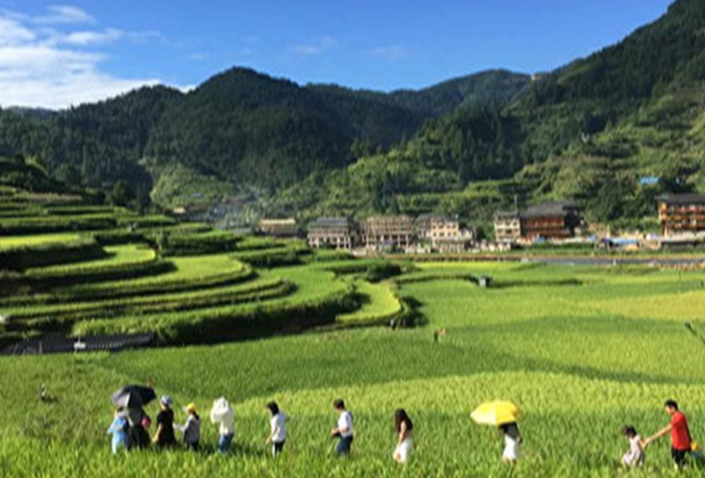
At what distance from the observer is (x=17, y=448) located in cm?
1221

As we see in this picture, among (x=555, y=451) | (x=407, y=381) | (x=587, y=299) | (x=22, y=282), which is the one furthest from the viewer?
(x=587, y=299)

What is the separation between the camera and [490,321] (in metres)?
39.5

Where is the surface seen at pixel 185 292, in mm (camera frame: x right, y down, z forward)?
(-10079, 3223, 41239)

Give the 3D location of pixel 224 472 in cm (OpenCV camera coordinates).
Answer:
(-199, 363, 1056)

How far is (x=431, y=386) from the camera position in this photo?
78.6ft

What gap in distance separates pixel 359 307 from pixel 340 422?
31618 mm

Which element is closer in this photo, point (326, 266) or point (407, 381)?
point (407, 381)

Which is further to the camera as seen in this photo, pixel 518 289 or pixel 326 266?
pixel 326 266

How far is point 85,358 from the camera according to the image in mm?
28110

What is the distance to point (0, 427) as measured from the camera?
15.8 m

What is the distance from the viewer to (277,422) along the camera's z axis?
1248 cm

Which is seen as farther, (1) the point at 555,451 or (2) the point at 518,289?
(2) the point at 518,289

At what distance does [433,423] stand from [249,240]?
197 feet

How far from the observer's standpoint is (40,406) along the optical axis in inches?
823

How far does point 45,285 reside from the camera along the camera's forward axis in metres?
39.6

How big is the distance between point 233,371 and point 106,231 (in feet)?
117

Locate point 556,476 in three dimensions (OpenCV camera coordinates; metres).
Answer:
(2.94, 3.44, 9.92)

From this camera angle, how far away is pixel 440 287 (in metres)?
58.5

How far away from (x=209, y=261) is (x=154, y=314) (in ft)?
59.6

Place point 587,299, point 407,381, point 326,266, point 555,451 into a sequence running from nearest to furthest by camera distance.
point 555,451 < point 407,381 < point 587,299 < point 326,266

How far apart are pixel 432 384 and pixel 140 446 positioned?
13873mm

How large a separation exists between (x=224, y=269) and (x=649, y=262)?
171ft
